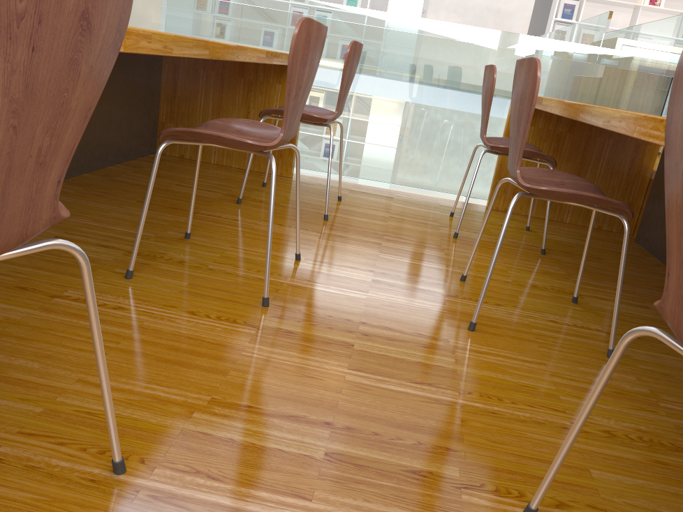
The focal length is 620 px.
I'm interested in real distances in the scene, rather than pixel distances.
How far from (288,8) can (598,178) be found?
5.57 m

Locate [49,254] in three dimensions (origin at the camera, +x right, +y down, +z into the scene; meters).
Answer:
(-0.78, 0.00, 1.66)

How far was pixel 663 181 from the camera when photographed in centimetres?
286

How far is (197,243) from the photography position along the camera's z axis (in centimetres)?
194

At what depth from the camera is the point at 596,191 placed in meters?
1.78

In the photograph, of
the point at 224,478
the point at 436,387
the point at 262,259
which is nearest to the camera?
the point at 224,478

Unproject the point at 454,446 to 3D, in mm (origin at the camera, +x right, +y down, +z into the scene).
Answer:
(200, 337, 1091)

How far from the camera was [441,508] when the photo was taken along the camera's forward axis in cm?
93

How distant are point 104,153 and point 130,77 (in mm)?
388

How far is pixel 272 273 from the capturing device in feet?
5.86

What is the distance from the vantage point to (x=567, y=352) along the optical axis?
1.58 m

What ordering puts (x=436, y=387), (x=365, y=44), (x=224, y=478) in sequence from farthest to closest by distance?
(x=365, y=44)
(x=436, y=387)
(x=224, y=478)

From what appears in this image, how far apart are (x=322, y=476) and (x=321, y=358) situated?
0.39 m

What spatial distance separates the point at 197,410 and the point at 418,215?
75.1 inches

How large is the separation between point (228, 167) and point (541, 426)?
2.35m

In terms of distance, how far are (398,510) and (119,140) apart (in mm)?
2378

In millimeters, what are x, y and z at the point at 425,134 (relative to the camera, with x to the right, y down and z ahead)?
(438, -631, 3222)

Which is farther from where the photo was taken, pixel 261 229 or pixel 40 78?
pixel 261 229

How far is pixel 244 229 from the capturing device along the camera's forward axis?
7.13 feet

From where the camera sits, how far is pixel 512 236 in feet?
9.00

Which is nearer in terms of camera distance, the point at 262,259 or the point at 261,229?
the point at 262,259

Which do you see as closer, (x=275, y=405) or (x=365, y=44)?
(x=275, y=405)

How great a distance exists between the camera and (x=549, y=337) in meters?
1.65
